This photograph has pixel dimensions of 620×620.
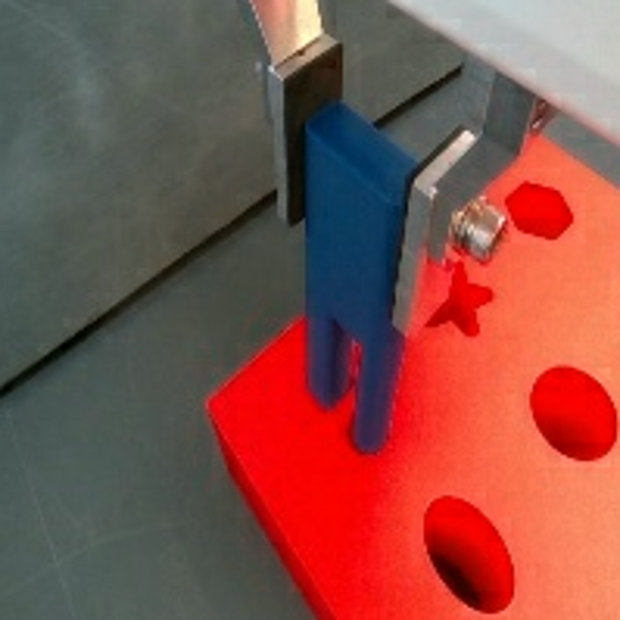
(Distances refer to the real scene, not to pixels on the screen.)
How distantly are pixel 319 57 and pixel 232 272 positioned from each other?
0.644 feet

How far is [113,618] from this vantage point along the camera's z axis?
0.218 metres

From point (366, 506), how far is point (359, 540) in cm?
1.1

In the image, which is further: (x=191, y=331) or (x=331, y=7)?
(x=331, y=7)

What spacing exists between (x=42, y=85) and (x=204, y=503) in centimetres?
20.0

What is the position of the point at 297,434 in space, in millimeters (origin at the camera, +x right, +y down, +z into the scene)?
(-5, 39, 204)

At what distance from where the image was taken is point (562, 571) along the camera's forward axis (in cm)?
16.9

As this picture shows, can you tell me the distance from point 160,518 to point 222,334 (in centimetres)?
8.9

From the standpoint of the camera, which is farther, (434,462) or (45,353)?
(45,353)

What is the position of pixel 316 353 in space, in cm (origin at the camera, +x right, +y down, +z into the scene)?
(0.3, 1.3, 18.8)

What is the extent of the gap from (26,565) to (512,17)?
26.4 cm

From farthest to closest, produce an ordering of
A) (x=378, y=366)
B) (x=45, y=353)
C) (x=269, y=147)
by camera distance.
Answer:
1. (x=269, y=147)
2. (x=45, y=353)
3. (x=378, y=366)

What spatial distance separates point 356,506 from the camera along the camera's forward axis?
187 millimetres

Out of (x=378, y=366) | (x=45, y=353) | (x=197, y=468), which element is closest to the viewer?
(x=378, y=366)

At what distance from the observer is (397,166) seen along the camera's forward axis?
12.9cm

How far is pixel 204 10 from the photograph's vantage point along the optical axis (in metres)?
0.322

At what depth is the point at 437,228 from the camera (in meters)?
0.111

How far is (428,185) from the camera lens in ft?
0.350

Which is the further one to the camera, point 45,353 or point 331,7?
point 331,7

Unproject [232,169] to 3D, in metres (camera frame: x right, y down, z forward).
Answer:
(-0.052, -0.070, 0.333)

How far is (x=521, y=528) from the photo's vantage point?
17.8 cm

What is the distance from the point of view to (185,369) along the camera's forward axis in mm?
284

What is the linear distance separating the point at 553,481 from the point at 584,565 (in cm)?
2.6
